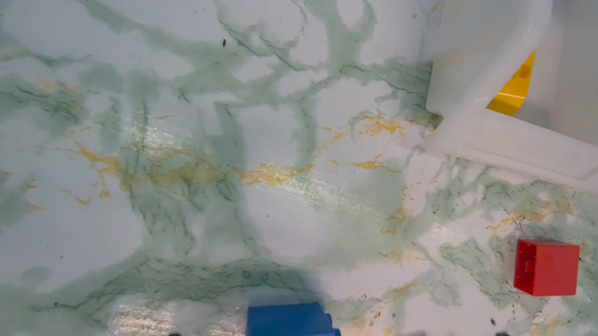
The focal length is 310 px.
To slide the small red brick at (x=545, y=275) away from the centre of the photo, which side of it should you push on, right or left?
left
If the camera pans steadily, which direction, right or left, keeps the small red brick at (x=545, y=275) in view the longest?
right
